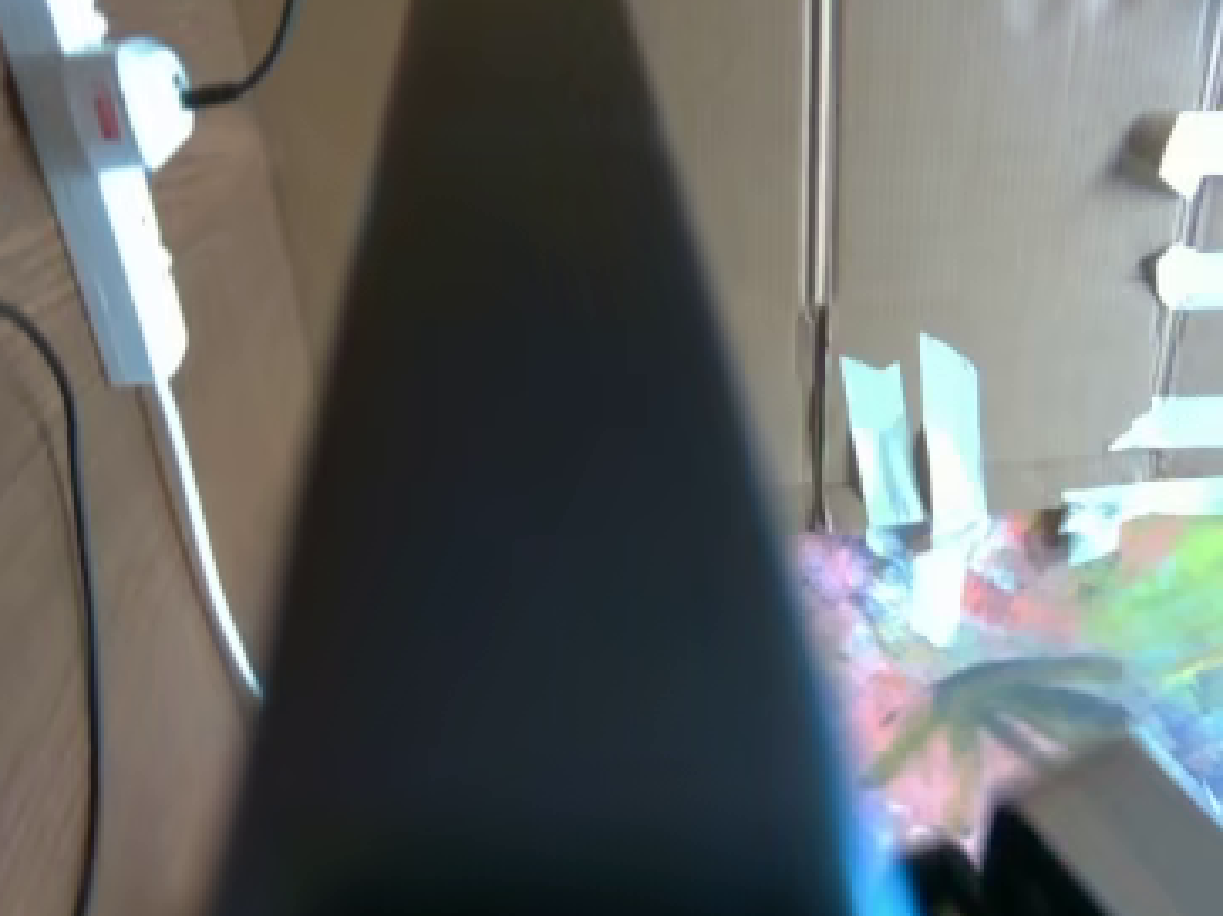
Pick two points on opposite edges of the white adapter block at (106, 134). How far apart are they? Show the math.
Real size ≈ 6.5 cm
Edges: (40, 155), (188, 109)
Size in pixels = √((188 - 40)² + (155 - 109)²) = 155 px
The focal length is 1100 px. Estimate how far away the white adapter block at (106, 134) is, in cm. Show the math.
Distance = focal length · real size / size in pixels = 1100 · 6.5 / 155 = 46.1 cm
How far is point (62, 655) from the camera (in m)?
0.443
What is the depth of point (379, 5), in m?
0.809
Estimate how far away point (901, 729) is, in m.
1.141
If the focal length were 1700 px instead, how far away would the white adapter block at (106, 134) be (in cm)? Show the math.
Distance = focal length · real size / size in pixels = 1700 · 6.5 / 155 = 71.3 cm
